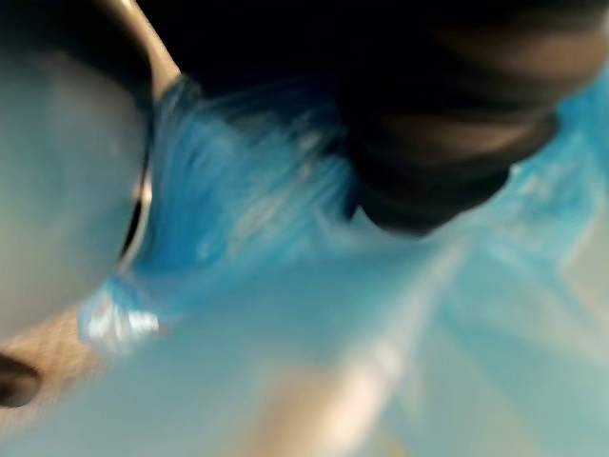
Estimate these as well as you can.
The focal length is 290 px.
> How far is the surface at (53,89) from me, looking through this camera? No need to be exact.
about 14 cm
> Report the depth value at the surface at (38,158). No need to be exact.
about 15 cm
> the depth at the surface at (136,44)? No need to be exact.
about 17 cm
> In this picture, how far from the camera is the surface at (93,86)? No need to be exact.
about 16 cm
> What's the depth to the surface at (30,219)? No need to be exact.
about 17 cm
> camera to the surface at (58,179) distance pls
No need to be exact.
about 17 cm
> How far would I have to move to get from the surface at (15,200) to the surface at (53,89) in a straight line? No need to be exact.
about 6 cm
